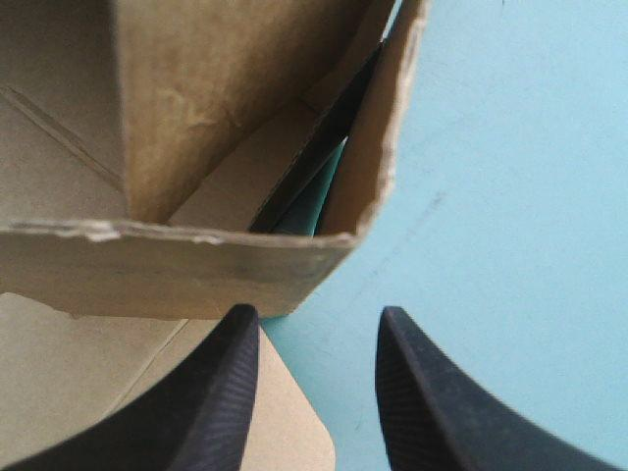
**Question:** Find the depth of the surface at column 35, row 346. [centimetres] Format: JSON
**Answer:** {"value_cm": 22}

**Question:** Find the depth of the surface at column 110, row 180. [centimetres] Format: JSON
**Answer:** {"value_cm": 24}

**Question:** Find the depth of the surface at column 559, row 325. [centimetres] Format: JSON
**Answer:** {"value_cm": 27}

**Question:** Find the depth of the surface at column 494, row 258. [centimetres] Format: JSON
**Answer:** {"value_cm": 27}

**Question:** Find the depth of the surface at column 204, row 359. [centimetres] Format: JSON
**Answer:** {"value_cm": 9}

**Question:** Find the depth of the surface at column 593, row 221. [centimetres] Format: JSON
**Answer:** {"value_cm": 29}

